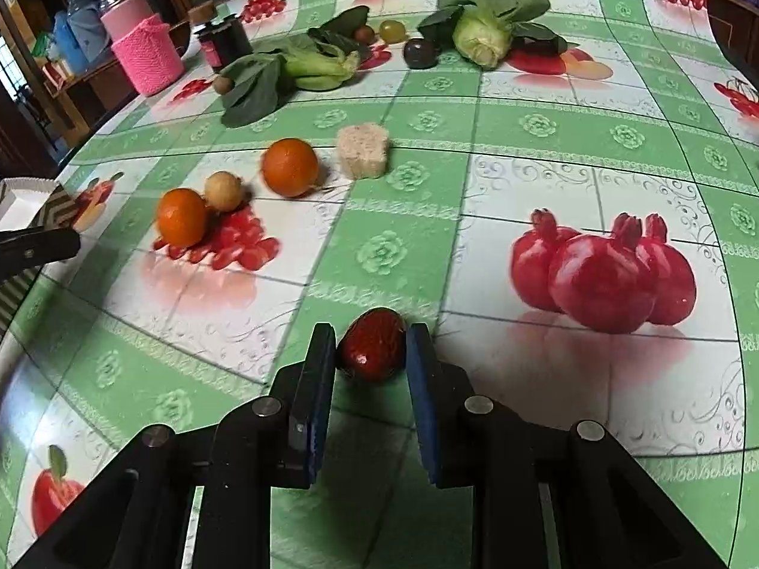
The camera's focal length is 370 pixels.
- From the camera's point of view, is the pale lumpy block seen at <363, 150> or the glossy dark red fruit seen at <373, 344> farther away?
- Looks like the pale lumpy block.
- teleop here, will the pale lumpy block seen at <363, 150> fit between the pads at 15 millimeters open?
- no
